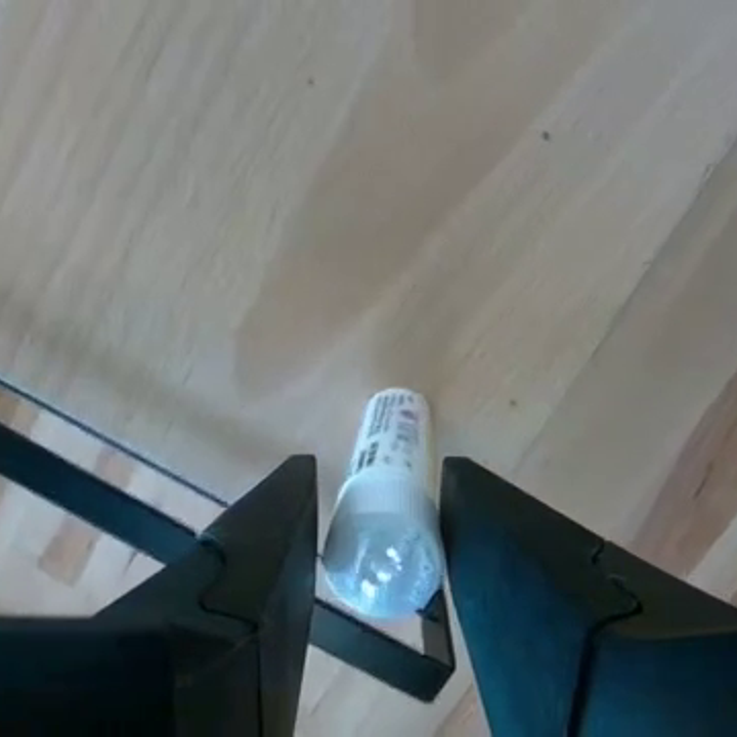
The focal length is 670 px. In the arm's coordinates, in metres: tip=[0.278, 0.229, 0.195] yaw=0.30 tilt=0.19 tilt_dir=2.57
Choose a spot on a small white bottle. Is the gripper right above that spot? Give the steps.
Small white bottle: at (381, 555)
Where the gripper would land: (390, 489)
Offset right in the picture ≈ -0.001 m
Offset up in the picture ≈ -0.002 m
Picture right, in the arm's axes = (cos(yaw), sin(yaw)) = (cos(0.30), sin(0.30)) = (0.955, 0.296)
Picture up, in the arm's axes = (-sin(yaw), cos(yaw)) = (-0.296, 0.955)
Move = offset right * picture right + offset up * picture up = -0.001 * (0.955, 0.296) + (-0.002) * (-0.296, 0.955) = (0.000, -0.002) m
Goal = tip + move = (0.278, 0.229) + (0.000, -0.002) = (0.278, 0.227) m
Length of the move = sqrt(0.000^2 + (-0.002)^2) = 0.002 m
Lined up (within 0.02 m)? 0.002 < 0.02, so yes
